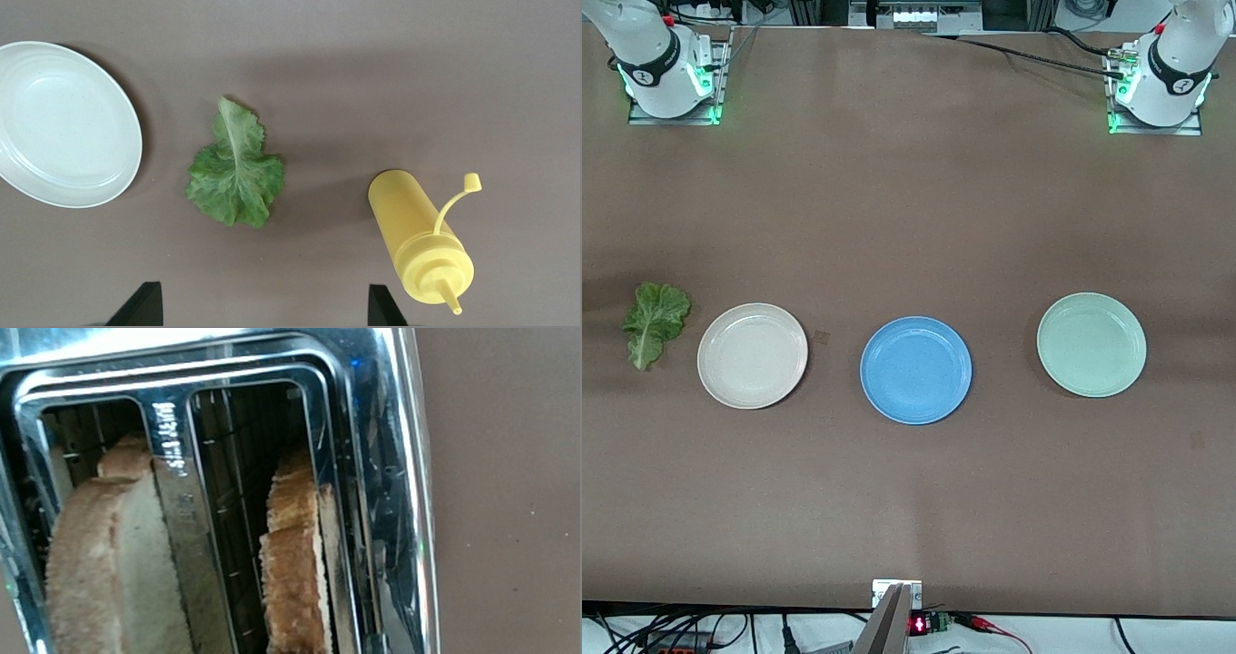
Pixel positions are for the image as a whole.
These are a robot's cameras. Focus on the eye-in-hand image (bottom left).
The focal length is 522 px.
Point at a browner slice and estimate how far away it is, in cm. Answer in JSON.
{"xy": [302, 584], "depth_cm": 13.5}
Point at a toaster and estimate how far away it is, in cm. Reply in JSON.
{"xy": [378, 343], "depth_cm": 14.9}
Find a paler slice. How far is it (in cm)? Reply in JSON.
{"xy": [108, 584], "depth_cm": 13.5}
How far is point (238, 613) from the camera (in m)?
0.183
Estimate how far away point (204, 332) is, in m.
0.148
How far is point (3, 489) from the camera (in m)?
0.173
